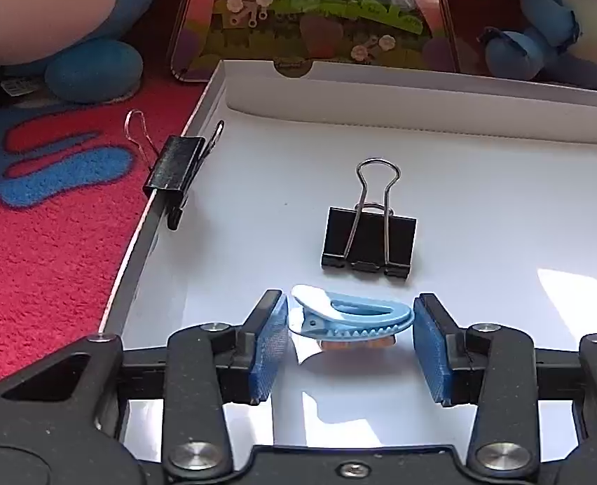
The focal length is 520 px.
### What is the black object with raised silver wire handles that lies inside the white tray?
A binder clip

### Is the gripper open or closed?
Open

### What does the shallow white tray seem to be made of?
It seems to be made of cardboard.

### At what distance from the camera does the light blue shark hair clip at (354, 322) appear (metres)? Leave out the unit.
0.155

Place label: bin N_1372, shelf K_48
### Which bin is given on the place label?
Bin N_1372

